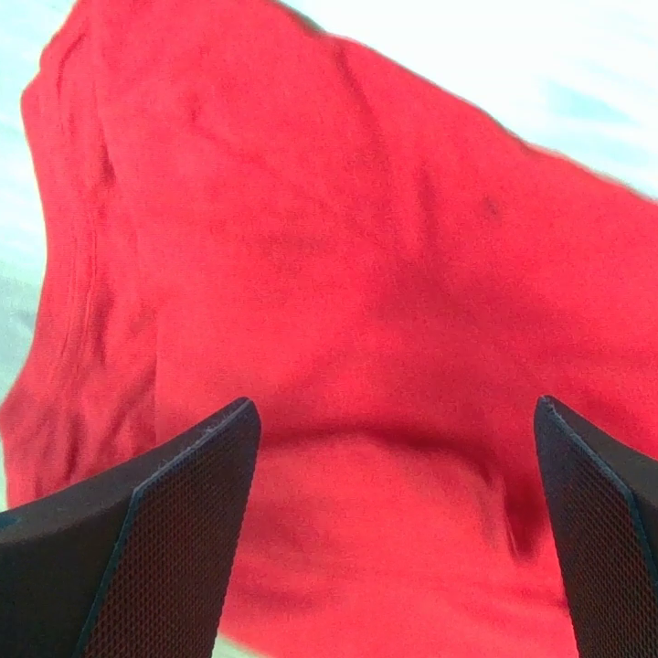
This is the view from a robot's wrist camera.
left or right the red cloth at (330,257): left
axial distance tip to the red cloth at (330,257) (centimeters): 8
